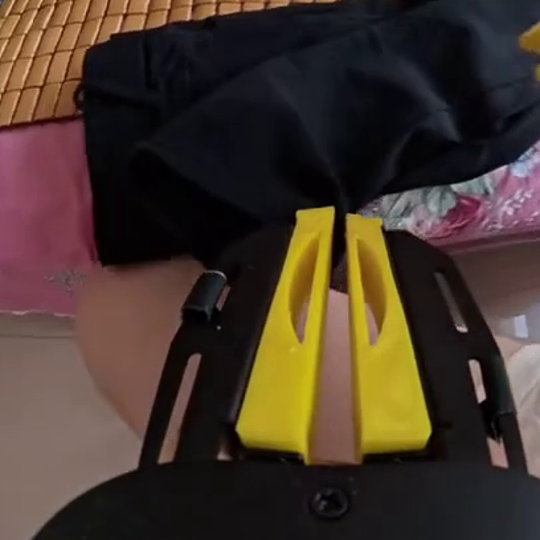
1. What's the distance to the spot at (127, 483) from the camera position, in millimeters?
The depth is 58 mm.
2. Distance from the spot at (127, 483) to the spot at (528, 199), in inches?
Estimated: 17.0 in.
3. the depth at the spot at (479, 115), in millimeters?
I'd say 287 mm.
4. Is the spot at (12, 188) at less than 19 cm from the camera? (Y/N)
N
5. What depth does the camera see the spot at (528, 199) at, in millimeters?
Around 339 mm.
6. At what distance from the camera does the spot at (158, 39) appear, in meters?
It's about 0.291 m away.
